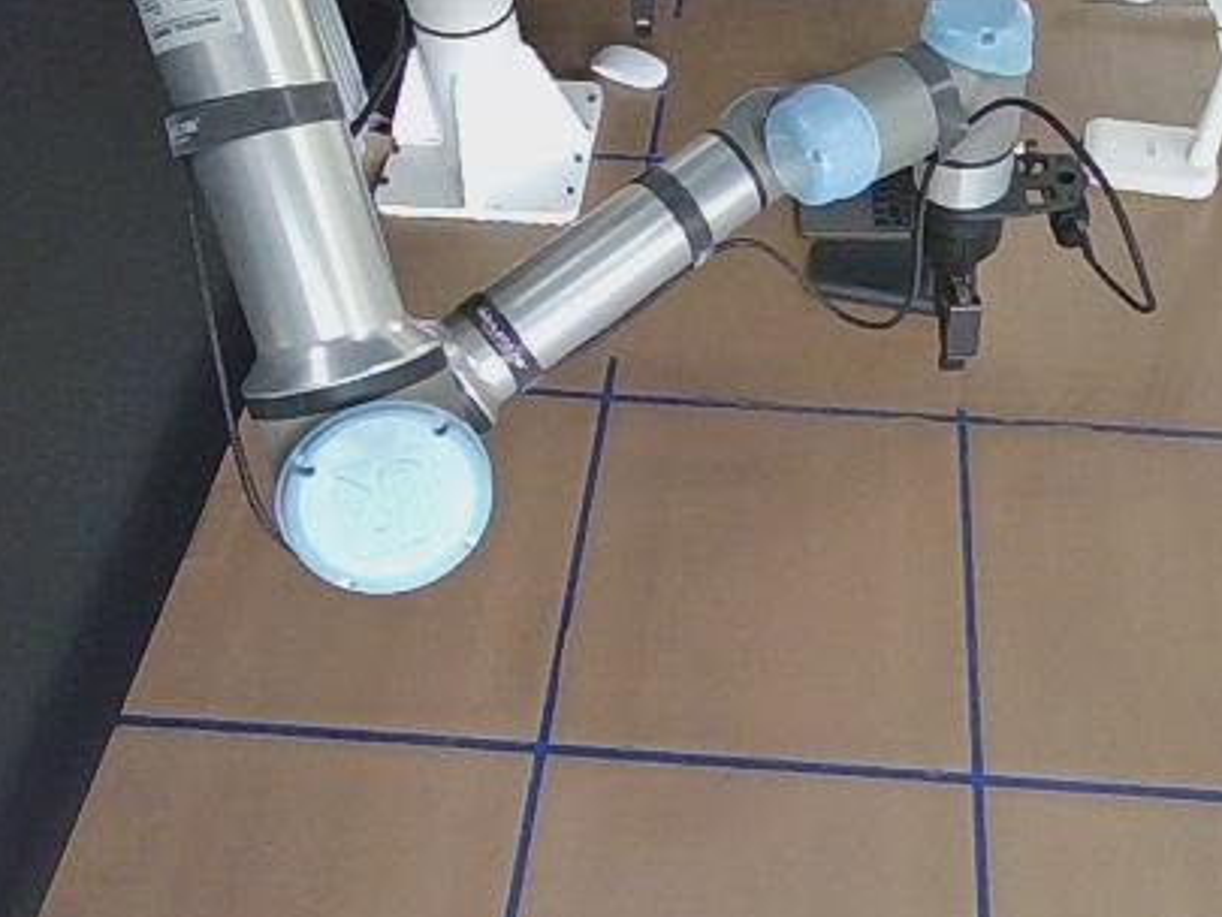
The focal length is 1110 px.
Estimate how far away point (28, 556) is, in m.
1.03
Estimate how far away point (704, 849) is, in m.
0.97
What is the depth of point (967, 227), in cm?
86.7
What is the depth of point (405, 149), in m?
1.47
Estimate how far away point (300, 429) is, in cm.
61.3
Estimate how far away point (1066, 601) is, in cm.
111.0
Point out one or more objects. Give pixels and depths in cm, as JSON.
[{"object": "white computer mouse", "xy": [629, 64], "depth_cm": 156.5}, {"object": "white desk lamp", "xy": [1120, 155], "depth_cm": 145.3}]
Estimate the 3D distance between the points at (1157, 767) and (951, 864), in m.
0.21
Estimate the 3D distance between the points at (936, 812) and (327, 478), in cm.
63.2
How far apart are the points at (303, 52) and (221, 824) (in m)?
0.71
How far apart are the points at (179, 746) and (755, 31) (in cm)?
120.1
